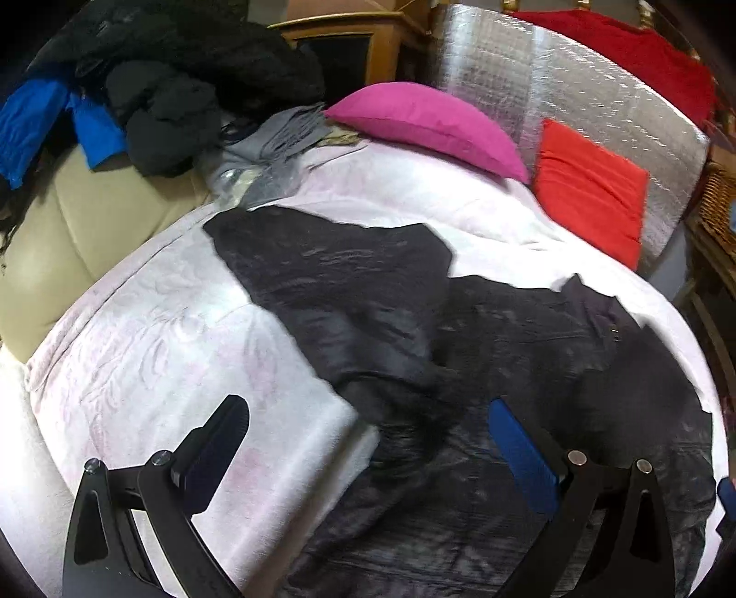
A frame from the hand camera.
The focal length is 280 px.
- Give me the difference in range between point (235,107) and point (498,462), the first being farther. (in m) Leave out the unit.
= 0.20
- Point to the pale pink bed cover, then give the depth in m. If something is missing from the image, reply "absent".
= (152,350), 0.22 metres
- What depth would a depth sensor at the camera report for point (575,246) in m? Leave out the unit.
= 0.46
- Give the pixel coordinates of the magenta pillow. If something is missing from the image, reply "absent".
= (428,124)
